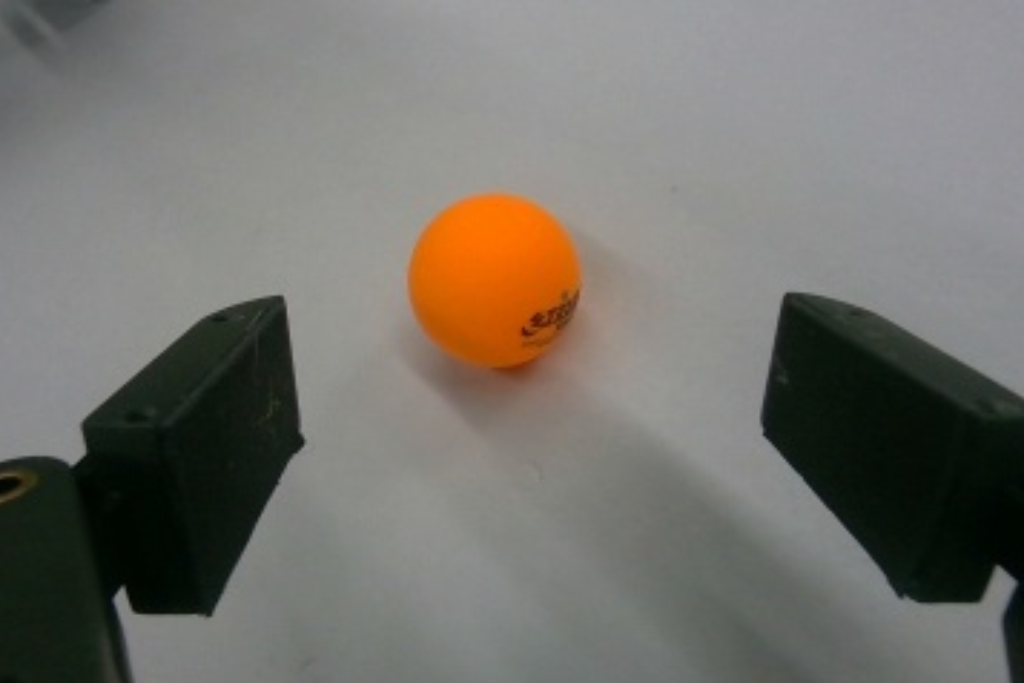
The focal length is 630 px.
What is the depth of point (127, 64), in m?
0.282
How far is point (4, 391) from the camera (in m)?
0.192
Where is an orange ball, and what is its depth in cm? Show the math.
Location: (494, 274)
Opposite edges: (434, 219), (556, 341)
Size in the image = sqrt((556 - 434)^2 + (341 - 219)^2) = 173 px
Real size ≈ 3.8 cm
Depth = focal length * real size / size in the image = 630 * 3.8 / 173 = 13.8 cm
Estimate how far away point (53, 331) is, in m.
0.201
